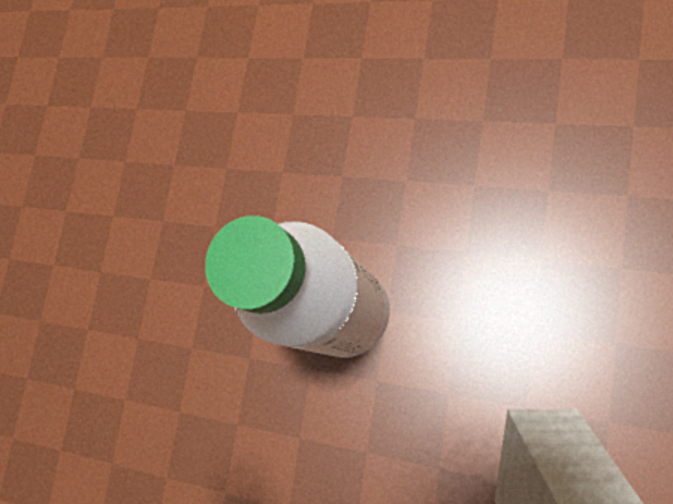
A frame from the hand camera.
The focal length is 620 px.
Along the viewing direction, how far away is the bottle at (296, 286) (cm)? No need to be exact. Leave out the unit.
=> 20
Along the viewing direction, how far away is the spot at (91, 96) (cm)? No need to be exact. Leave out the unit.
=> 39
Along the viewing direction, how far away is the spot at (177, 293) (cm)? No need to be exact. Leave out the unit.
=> 34
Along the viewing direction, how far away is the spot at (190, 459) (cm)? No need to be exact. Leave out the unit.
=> 32
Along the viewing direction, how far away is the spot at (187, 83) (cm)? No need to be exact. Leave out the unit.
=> 37
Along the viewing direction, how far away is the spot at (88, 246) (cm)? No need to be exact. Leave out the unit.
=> 36
